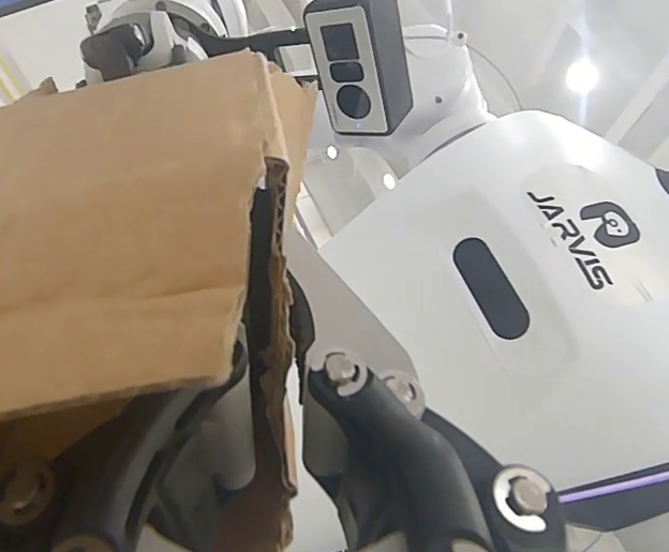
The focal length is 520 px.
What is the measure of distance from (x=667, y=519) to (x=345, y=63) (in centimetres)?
33.0

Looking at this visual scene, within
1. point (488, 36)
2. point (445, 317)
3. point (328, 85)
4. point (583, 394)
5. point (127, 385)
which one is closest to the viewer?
point (127, 385)

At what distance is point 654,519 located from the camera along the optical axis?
33.7cm

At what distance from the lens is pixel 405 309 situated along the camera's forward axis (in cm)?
35.8

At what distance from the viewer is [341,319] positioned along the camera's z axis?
0.100 metres

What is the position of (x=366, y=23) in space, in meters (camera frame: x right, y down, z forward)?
(0.014, -0.108, 0.213)

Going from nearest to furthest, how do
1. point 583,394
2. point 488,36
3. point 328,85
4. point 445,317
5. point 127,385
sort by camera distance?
point 127,385 → point 328,85 → point 583,394 → point 445,317 → point 488,36

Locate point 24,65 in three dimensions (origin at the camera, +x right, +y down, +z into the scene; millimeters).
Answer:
(-2013, -1363, 3009)

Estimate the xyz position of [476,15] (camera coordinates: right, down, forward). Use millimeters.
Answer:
(1417, -2578, 5038)

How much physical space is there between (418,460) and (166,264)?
0.142ft

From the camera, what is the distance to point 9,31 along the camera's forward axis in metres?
2.799

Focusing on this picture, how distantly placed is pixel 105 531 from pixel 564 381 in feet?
0.950

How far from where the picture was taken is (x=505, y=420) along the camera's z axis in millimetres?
317

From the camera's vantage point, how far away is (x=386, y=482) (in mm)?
75

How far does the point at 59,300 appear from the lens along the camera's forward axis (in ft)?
0.207

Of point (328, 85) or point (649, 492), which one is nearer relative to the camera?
point (328, 85)

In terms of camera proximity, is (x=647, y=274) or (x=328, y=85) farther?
(x=647, y=274)

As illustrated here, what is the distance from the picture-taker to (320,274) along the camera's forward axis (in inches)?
4.42

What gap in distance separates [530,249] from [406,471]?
0.275 metres

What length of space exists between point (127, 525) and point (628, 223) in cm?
33.4

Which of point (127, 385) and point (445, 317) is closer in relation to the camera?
point (127, 385)

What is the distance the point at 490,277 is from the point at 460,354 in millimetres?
51

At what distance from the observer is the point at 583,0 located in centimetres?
423.8
